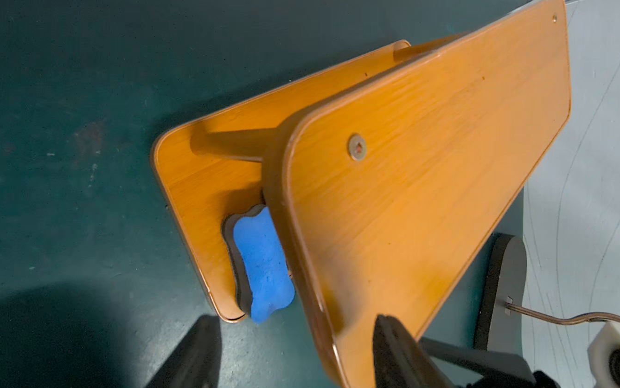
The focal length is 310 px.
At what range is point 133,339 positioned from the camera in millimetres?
195

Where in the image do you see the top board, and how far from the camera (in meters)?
[436, 178], 0.138 meters

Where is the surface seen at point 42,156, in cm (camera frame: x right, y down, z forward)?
(-13.9, -1.9, 15.5)

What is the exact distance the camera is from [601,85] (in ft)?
1.765

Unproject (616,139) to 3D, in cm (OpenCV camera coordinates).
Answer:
(51.1, -8.9, 53.4)

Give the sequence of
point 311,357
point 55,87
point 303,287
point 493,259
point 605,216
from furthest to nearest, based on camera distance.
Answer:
point 605,216, point 493,259, point 311,357, point 55,87, point 303,287

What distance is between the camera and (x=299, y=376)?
28.6cm

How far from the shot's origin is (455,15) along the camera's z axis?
41.4 cm

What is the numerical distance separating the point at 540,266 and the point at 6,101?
0.797 metres

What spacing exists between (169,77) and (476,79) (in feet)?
0.582

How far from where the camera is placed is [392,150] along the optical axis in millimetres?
118

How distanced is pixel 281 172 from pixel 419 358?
0.182ft

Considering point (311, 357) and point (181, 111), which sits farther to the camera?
point (311, 357)

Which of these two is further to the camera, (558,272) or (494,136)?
(558,272)

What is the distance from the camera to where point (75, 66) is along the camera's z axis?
15.8 centimetres

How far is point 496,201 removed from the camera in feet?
0.597

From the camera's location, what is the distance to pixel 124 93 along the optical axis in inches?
6.87

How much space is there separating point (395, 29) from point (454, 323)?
1.255 feet
